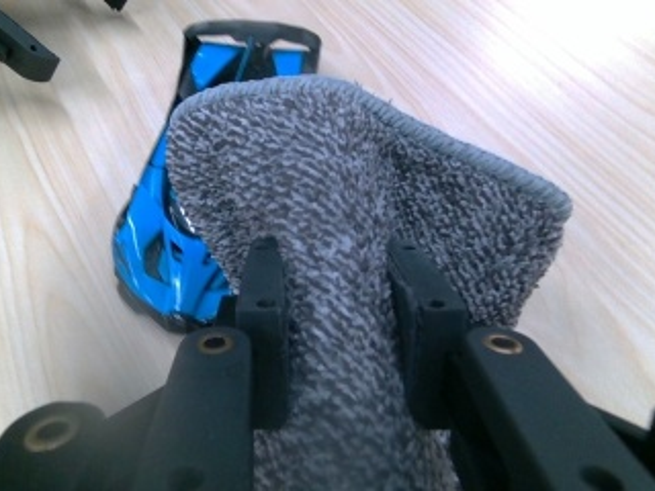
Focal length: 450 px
Need the closer of the cloth at (351, 193) and the car at (166, 246) to the camera.
The cloth.
Is the distance from the camera to the point at (289, 46) greater than the distance to the point at (504, 238)? Write 1 for yes and 0 for no.
1
Would you say the point at (514, 217) lies more than 5 centimetres from where the camera is? Write 1 for yes and 0 for no.
1
